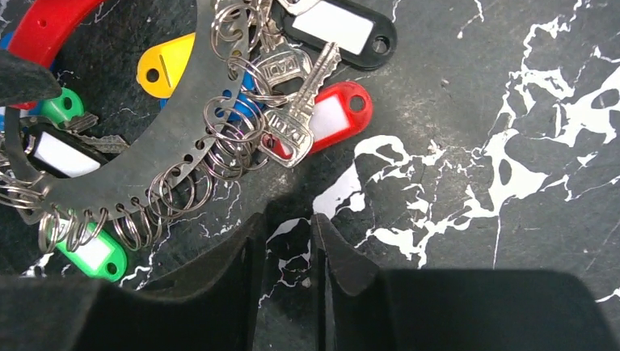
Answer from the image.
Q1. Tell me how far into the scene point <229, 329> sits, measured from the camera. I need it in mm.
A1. 91 millimetres or so.

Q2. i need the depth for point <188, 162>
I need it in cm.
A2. Depth: 15.0 centimetres.

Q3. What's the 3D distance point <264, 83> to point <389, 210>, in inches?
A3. Looks like 2.9 inches.

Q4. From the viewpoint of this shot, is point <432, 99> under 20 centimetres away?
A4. Yep

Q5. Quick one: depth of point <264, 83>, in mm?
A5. Close to 147 millimetres.

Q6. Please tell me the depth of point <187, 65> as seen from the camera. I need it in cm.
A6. About 14.4 centimetres from the camera.

